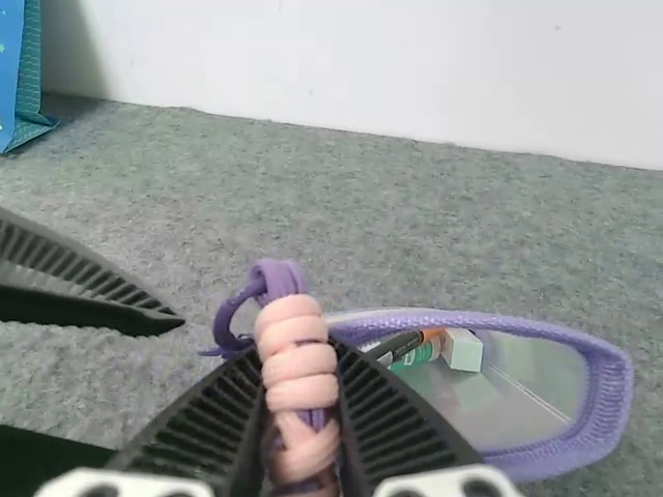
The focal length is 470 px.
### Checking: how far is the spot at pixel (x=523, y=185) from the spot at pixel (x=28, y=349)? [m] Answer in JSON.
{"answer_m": 0.444}

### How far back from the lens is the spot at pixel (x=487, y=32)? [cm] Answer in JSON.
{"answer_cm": 44.1}

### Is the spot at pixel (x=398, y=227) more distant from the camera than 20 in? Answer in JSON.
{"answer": false}

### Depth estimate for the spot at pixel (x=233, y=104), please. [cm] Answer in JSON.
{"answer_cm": 55.6}

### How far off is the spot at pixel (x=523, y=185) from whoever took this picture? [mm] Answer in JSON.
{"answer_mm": 468}

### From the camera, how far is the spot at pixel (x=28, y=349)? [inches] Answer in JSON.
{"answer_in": 12.8}

